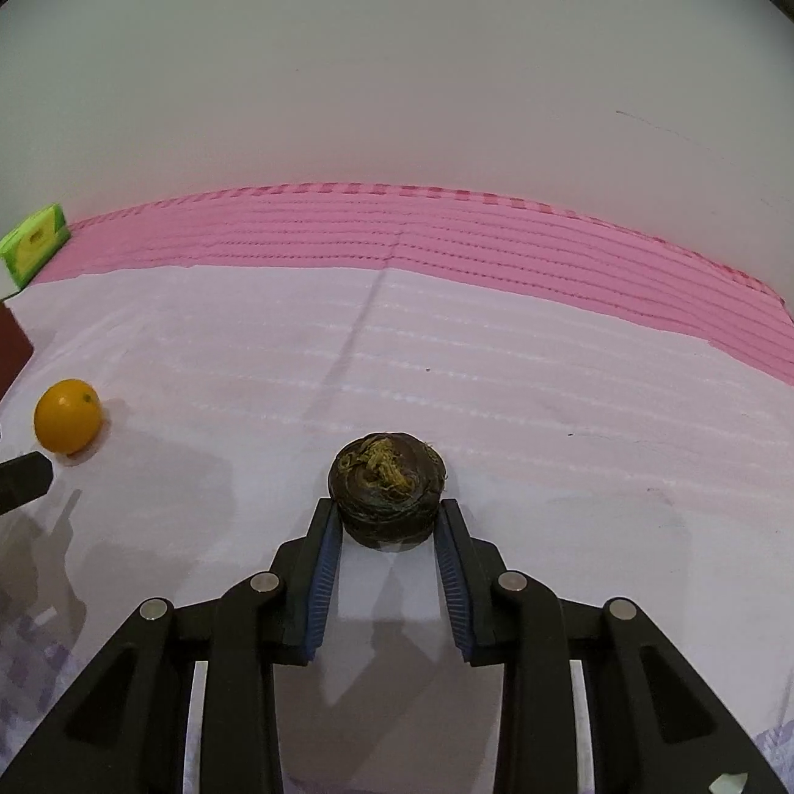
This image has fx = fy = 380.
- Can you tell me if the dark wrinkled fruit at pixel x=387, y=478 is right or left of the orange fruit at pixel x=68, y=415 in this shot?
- Right.
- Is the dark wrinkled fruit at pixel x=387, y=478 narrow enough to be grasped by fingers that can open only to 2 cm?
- No.
